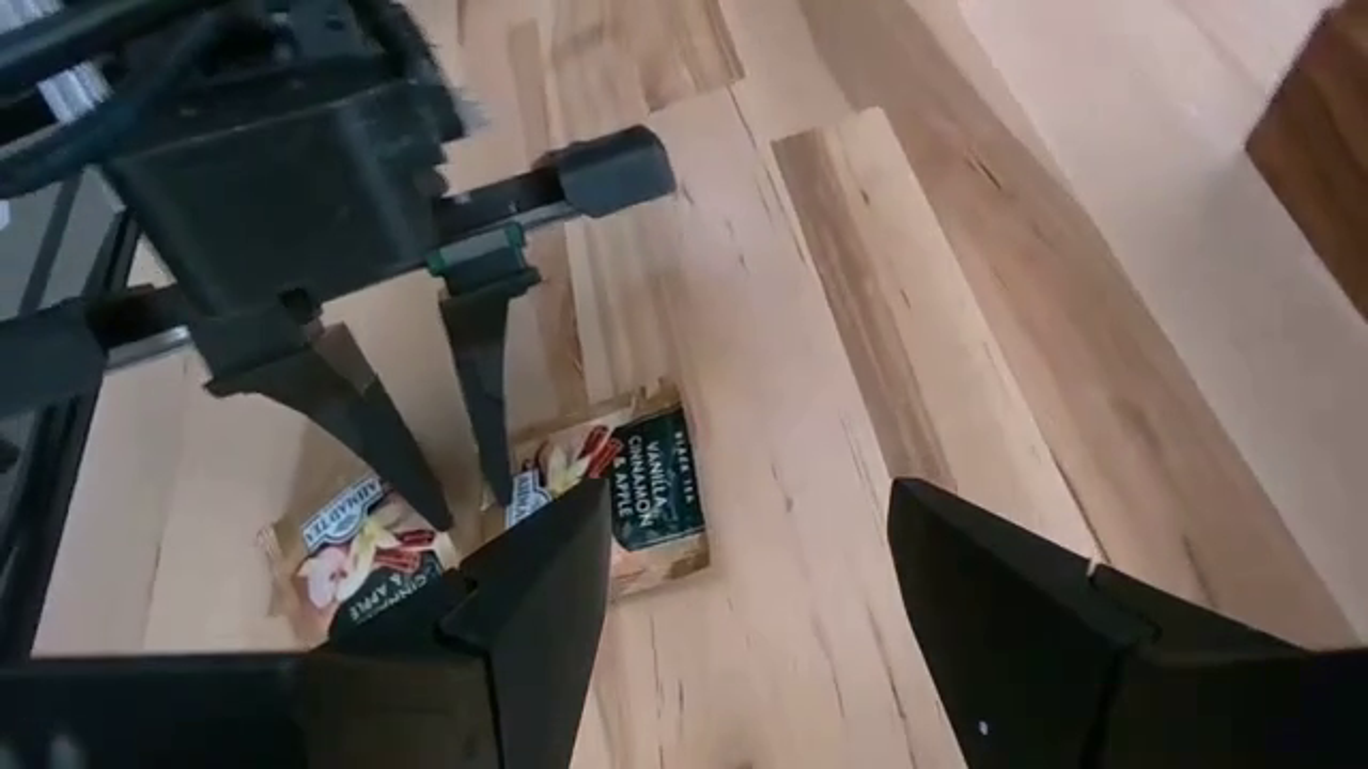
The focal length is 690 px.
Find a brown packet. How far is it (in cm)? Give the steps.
Position in the image: (353, 547)
Endpoints: (273, 615), (409, 507)
Size in pixels = √((409 − 273)² + (615 − 507)²) = 174 px
Actual size ≈ 6.0 cm
Distance from the camera = focal length × actual size / size in pixels = 690 × 6.0 / 174 = 23.8 cm
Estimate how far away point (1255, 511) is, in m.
0.17
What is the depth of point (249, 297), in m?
0.15
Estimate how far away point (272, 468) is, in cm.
26.1
